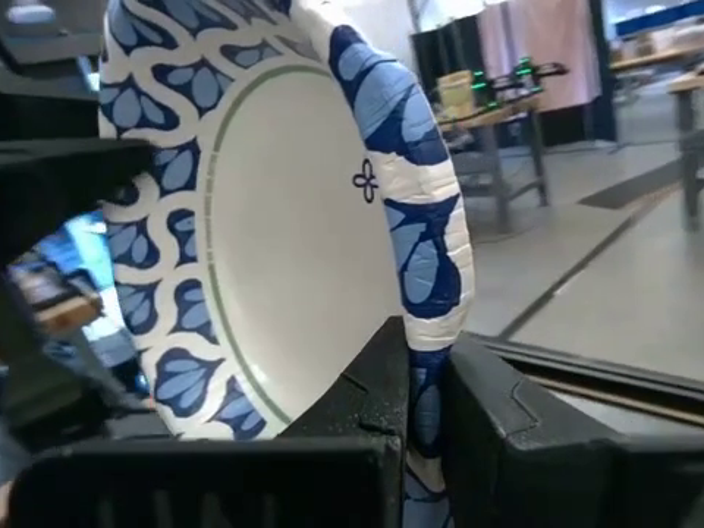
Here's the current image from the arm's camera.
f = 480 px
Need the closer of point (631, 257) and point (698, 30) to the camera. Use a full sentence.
Of point (631, 257) and point (698, 30), the one in front from the camera's view is point (631, 257).

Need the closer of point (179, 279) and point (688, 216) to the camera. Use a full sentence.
Of point (179, 279) and point (688, 216), the one in front from the camera's view is point (179, 279).

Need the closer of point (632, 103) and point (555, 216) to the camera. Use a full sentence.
Of point (632, 103) and point (555, 216), the one in front from the camera's view is point (555, 216).

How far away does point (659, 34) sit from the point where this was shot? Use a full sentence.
The estimated depth of point (659, 34) from the camera is 396 cm.

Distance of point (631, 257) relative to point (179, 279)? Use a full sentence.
The estimated distance from point (631, 257) to point (179, 279) is 277 cm.

